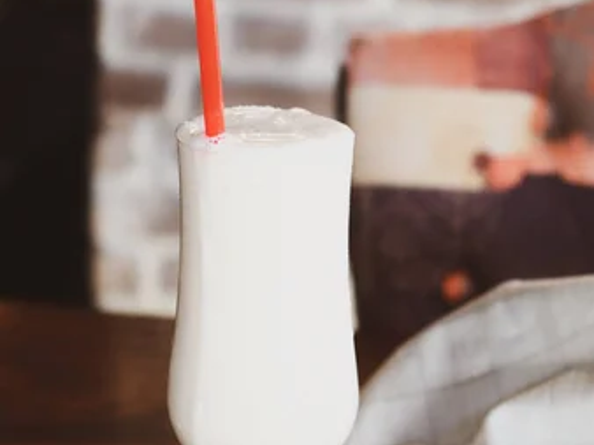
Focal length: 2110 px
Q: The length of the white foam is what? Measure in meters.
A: 0.066 metres
